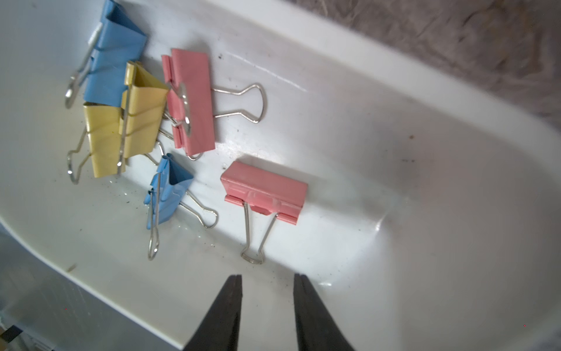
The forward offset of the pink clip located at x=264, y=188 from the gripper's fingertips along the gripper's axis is 1.7 in.
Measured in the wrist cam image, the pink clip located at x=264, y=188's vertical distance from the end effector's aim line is 1.0 in up.
